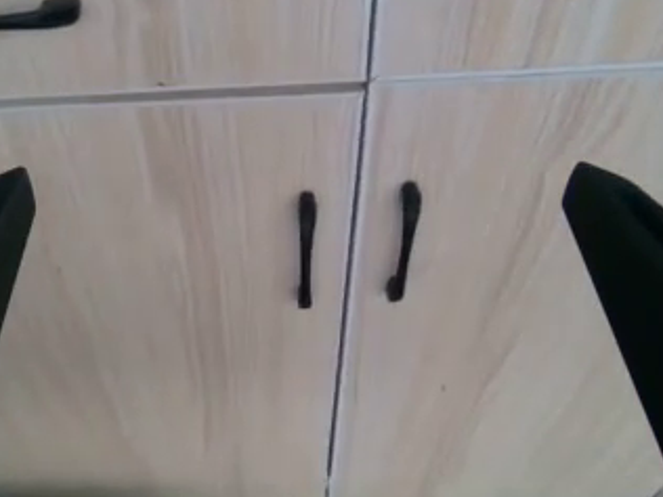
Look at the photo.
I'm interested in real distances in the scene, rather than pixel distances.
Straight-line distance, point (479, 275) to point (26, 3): 32.9 cm.
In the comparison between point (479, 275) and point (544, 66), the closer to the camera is point (544, 66).
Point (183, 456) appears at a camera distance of 69.4 cm.
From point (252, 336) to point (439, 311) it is 13.9 cm.
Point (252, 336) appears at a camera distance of 51.7 cm.
